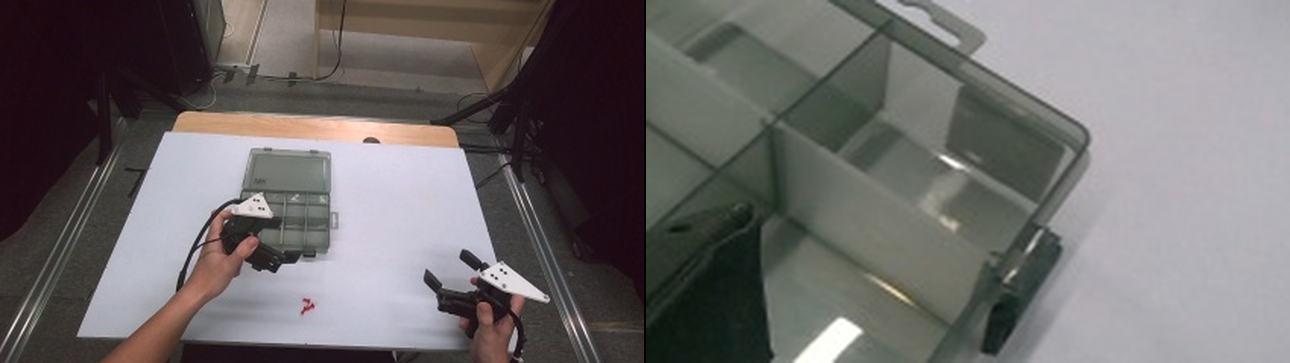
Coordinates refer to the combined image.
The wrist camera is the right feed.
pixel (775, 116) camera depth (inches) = 6.7
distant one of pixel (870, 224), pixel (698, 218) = pixel (870, 224)
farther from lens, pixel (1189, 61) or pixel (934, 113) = pixel (1189, 61)
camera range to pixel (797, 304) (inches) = 7.3
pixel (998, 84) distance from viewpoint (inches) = 7.6
